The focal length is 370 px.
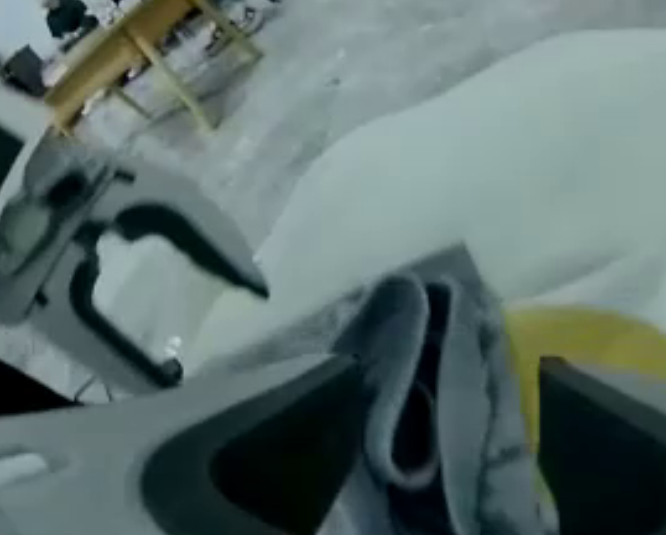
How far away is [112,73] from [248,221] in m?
0.778

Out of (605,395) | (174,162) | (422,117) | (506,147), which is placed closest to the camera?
(605,395)

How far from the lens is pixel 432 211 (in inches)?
10.70

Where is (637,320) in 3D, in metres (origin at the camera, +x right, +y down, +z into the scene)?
(0.157, 0.037, 0.161)

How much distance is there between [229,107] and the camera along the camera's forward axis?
1.289m

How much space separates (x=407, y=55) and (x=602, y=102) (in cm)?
76.1

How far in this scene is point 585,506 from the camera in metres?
0.080

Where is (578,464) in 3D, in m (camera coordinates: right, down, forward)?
(0.057, 0.054, 0.081)

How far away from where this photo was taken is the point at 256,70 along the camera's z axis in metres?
1.341

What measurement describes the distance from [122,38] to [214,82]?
1.794 feet

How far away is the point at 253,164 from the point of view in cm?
98.1

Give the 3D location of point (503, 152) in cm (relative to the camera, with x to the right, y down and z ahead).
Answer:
(12.7, -8.4, 25.3)

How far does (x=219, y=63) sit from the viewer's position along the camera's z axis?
165.7 cm

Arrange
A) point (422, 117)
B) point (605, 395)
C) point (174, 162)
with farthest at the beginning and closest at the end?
1. point (174, 162)
2. point (422, 117)
3. point (605, 395)

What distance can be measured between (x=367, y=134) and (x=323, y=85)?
753 millimetres

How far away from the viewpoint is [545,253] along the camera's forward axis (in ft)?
0.689

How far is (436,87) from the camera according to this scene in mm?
724

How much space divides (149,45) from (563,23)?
3.973ft

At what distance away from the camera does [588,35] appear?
9.33 inches

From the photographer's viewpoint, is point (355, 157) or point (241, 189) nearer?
point (355, 157)

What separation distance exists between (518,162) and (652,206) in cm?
10.1

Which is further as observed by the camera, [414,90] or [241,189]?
[241,189]
